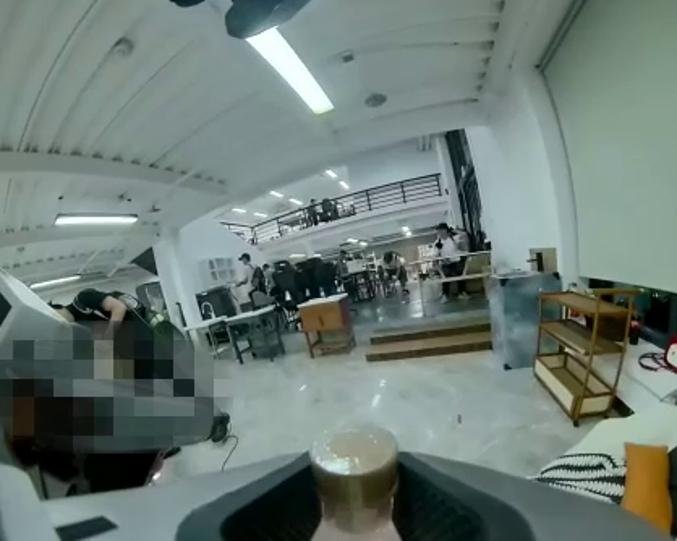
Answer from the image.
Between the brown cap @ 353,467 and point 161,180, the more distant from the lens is point 161,180.
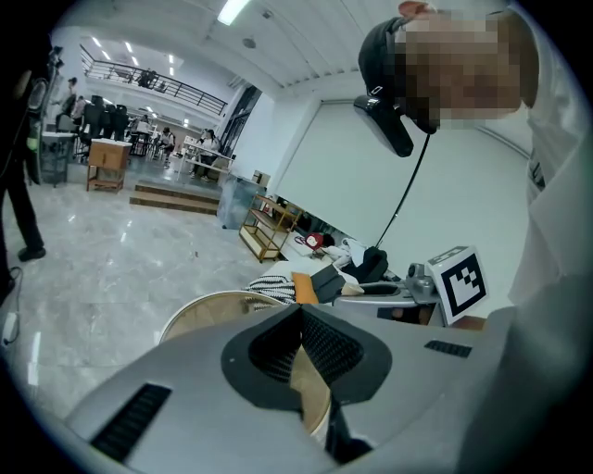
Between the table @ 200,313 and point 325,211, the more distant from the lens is point 325,211.
